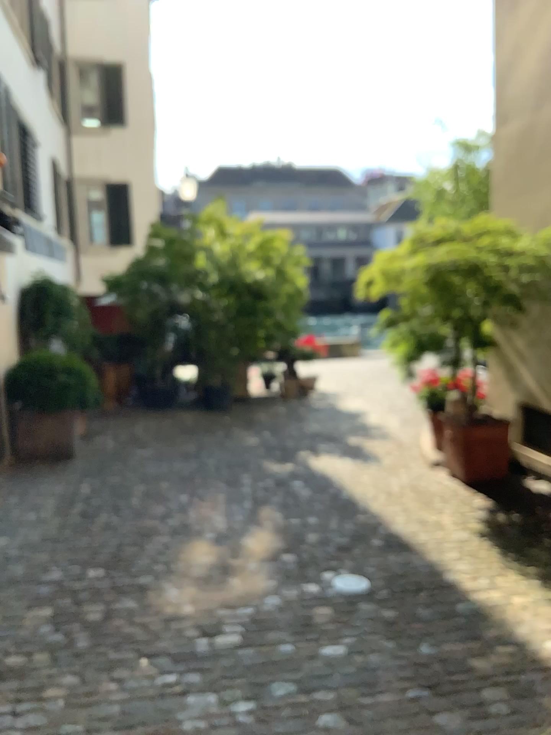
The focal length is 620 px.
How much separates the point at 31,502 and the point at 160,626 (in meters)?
2.44

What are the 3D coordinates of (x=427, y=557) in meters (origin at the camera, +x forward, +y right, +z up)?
(3.76, 0.91, -1.16)

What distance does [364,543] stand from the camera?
4.05 m

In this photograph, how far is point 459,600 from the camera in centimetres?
319

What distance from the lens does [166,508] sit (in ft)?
15.9

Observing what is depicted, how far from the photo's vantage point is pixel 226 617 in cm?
303

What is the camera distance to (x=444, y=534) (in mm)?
4129

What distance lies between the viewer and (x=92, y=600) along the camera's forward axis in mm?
3232

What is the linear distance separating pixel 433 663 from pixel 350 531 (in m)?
1.69

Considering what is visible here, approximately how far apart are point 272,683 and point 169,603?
900 mm

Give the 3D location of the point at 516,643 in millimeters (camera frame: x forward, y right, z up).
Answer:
(2775, 1069, -1237)

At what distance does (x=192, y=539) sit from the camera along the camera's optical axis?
4129 millimetres

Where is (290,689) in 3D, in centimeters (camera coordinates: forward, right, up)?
(242, 5, -126)

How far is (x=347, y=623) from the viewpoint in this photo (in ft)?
9.69

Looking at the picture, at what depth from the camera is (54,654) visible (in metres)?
2.71
